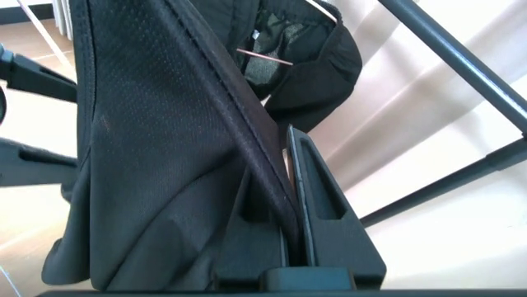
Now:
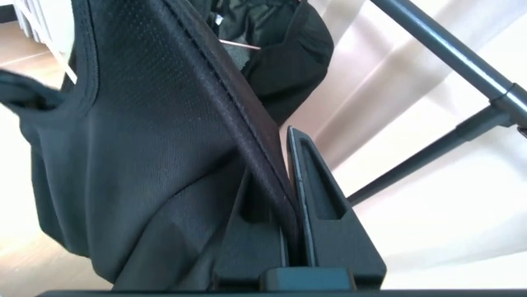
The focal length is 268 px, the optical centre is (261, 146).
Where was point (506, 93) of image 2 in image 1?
out of view
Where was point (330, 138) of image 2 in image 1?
[345, 159]
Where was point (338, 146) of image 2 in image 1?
[355, 165]
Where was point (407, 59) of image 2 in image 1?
[435, 85]
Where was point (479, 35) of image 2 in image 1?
[510, 71]
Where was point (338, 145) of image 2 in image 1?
[355, 165]
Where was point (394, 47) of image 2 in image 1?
[422, 71]
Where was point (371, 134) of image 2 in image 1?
[390, 157]
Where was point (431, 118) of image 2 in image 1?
[454, 146]
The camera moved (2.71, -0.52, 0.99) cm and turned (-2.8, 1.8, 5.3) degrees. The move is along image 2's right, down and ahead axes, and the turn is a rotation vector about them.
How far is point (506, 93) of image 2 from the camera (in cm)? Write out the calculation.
Same point in image 1: out of view, so can't triangulate
Depth by eye ≈ 25.9 cm
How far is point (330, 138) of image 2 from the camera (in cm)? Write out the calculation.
Same point in image 1: (345, 159)
Lens distortion: small
With the camera's turn undone = (345, 159) rotated by (2.8, -1.8, -5.3) degrees = (336, 139)
Shift in x = 336 − 330 = 6 px, too small to triangulate
Depth by eye ≈ 75.6 cm
